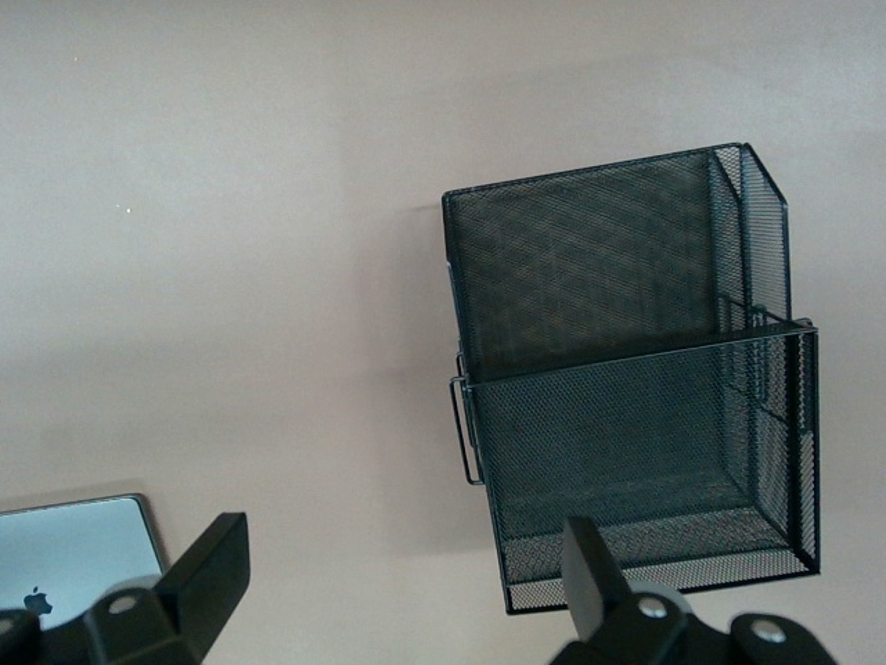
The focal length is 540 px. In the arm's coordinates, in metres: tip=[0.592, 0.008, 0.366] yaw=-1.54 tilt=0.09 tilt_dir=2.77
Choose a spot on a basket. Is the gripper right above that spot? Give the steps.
Basket: pixel (634, 387)
Spot straight below the gripper: (445, 319)
Offset right in the picture ≈ 0.188 m
Offset up in the picture ≈ -0.070 m
Picture right, in the arm's axes = (cos(yaw), sin(yaw)) = (cos(-1.54), sin(-1.54)) = (0.031, -1.000)
Picture up, in the arm's axes = (-sin(yaw), cos(yaw)) = (1.000, 0.031)
Move = offset right × picture right + offset up × picture up = 0.188 × (0.031, -1.000) + (-0.070) × (1.000, 0.031) = (-0.064, -0.190) m
New position = tip + move = (0.592, 0.008) + (-0.064, -0.190) = (0.528, -0.182) m
Length of the move = √((-0.064)² + (-0.190)²) = 0.200 m
Lined up (within 0.02 m)? 0.200 ≥ 0.02, so no
